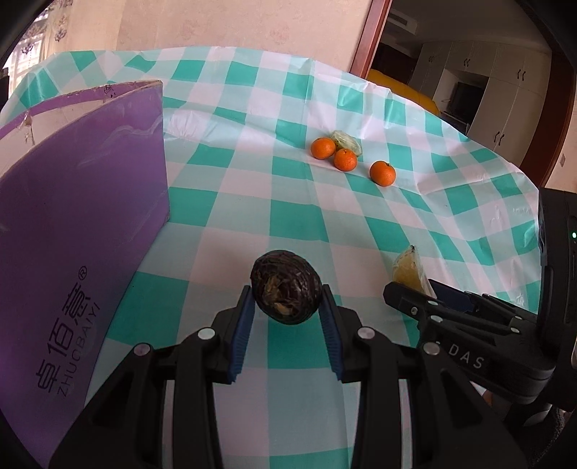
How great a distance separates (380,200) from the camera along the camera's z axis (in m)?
0.304

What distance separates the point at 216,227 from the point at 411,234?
23.6cm

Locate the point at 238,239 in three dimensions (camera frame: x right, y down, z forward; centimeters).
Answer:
(-4.2, 0.2, 18.7)

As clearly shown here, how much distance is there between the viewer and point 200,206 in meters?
0.206

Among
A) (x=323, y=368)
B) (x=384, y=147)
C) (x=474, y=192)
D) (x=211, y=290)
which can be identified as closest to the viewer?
(x=323, y=368)

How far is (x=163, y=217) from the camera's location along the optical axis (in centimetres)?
16.9

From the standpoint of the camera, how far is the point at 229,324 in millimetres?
82

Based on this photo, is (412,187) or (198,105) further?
(412,187)

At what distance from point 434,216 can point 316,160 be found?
0.750 ft

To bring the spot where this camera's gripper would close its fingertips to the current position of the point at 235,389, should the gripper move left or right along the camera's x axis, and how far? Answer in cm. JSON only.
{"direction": "left", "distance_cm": 3.0}

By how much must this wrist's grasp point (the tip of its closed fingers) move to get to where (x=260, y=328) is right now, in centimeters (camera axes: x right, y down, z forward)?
(-1.7, 2.4, 0.5)

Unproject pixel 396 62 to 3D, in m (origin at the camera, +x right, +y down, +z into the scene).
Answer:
(1.999, -3.206, 2.768)

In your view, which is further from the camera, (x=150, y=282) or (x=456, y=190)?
(x=456, y=190)

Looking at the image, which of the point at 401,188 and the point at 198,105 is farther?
the point at 401,188

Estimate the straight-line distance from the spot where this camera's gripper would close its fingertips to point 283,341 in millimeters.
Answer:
32

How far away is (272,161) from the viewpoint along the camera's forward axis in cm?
31.0

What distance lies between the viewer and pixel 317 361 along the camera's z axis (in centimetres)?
12.7

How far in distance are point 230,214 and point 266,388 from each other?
0.507 feet

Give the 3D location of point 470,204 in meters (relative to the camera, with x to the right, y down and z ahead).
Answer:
(0.340, -0.061, 0.306)

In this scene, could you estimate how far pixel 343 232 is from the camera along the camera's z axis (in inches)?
8.93

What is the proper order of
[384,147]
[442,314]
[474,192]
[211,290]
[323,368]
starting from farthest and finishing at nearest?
[384,147], [474,192], [211,290], [323,368], [442,314]

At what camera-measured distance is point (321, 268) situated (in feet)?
0.606

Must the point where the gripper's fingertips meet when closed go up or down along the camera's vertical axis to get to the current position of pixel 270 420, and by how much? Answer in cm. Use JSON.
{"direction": "down", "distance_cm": 6.8}

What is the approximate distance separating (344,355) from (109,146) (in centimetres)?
13.5

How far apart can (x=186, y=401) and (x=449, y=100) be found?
372.5 centimetres

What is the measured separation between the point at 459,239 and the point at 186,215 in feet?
1.314

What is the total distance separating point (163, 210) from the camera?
0.548ft
